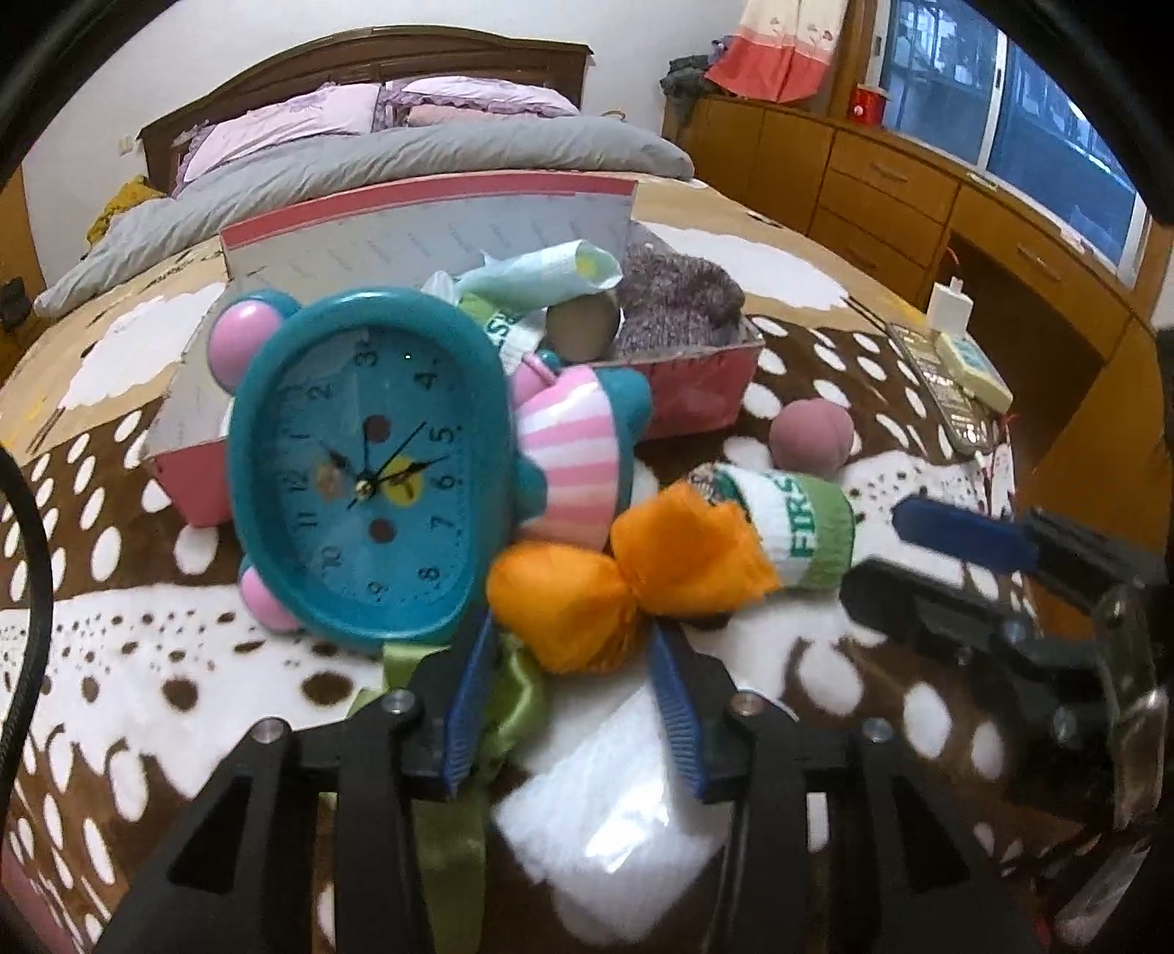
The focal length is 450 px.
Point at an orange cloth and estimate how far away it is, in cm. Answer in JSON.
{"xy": [687, 558], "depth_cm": 10.1}
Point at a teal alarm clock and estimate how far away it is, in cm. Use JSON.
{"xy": [373, 455], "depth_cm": 12.1}
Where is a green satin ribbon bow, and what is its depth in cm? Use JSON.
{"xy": [450, 829], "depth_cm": 8.6}
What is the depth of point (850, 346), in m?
0.317
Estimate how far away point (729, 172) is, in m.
1.451
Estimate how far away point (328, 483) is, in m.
0.119
